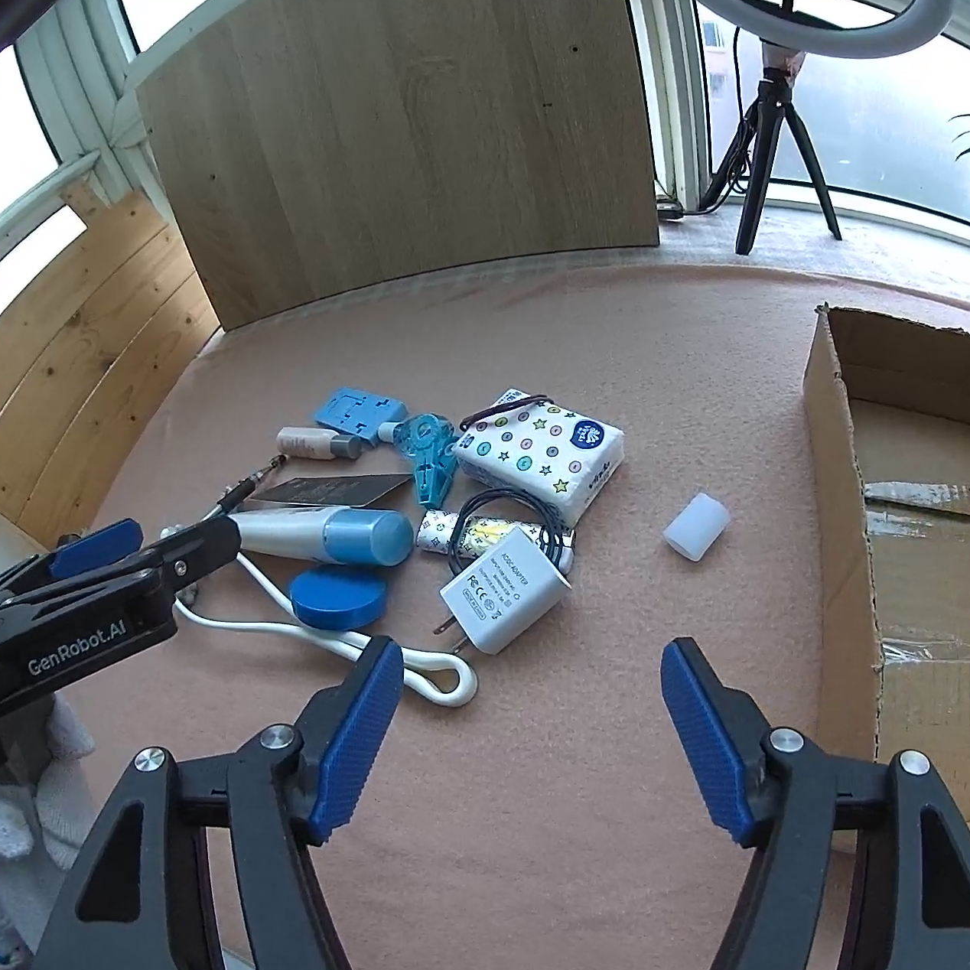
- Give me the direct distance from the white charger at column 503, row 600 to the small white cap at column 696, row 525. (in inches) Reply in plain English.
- The segment joining the white charger at column 503, row 600 and the small white cap at column 696, row 525 has a length of 4 in.
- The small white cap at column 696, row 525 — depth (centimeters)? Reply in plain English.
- The small white cap at column 696, row 525 has a depth from the camera of 21 cm.
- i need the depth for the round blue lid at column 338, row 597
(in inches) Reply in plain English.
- The round blue lid at column 338, row 597 lies at roughly 8 in from the camera.
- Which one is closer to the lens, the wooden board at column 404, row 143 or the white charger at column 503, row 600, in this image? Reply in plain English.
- Weighing the wooden board at column 404, row 143 against the white charger at column 503, row 600 for camera distance, the nearer is the white charger.
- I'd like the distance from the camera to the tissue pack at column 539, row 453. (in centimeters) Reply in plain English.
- From where the picture was taken, the tissue pack at column 539, row 453 is about 23 cm away.
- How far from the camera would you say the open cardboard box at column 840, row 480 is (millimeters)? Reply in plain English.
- The depth of the open cardboard box at column 840, row 480 is 172 mm.
